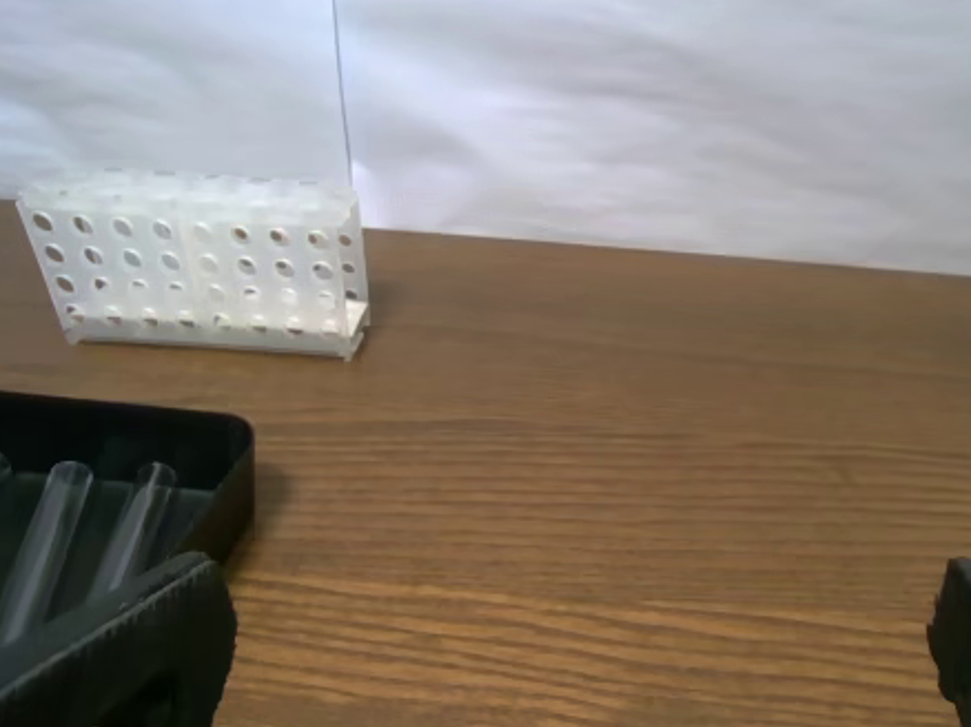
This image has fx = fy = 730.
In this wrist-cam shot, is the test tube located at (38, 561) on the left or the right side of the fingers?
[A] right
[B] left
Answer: B
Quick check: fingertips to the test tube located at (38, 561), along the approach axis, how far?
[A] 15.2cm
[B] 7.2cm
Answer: A
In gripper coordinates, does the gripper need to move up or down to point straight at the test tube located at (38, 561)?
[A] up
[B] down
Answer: B
